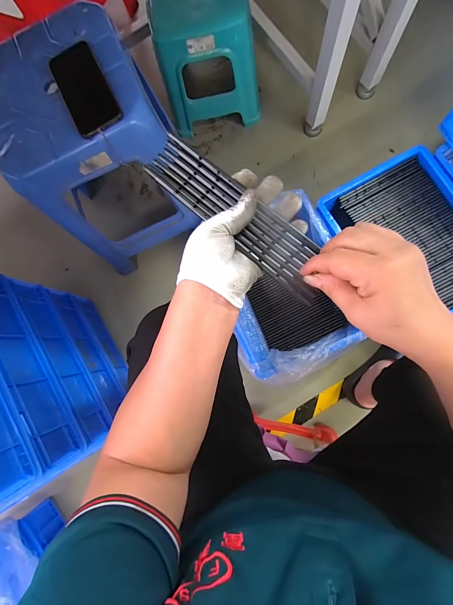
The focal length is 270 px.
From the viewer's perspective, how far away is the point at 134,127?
44.8cm

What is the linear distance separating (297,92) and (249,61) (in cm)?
23.4

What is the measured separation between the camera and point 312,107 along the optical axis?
0.76 metres

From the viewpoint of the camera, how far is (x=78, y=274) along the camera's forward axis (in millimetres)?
898

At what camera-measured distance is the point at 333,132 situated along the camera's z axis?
0.85 metres

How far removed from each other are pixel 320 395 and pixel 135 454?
59.8cm

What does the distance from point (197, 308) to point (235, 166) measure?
2.473 ft

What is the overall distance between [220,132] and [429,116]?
0.63 metres

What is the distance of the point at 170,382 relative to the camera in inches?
10.25

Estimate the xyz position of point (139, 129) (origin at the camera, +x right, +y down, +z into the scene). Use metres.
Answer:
(-0.143, -0.286, 0.453)

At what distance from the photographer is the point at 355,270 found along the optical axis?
21.8cm

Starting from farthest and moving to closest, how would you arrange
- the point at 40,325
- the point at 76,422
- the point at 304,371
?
the point at 304,371 > the point at 40,325 > the point at 76,422

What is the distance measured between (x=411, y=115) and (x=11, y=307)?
1161mm

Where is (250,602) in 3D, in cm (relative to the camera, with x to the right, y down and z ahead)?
(1.4, 17.9, 16.4)

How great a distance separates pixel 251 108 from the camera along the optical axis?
0.84m

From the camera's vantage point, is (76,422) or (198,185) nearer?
(198,185)

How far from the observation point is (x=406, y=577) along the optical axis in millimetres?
180

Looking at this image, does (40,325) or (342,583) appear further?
(40,325)

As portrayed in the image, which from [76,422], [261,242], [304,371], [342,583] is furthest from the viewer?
[304,371]

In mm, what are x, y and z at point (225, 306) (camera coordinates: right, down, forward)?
(-1, 3, 257)

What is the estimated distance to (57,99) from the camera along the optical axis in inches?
17.62

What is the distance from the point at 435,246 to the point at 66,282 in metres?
1.08

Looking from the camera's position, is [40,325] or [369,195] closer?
[40,325]
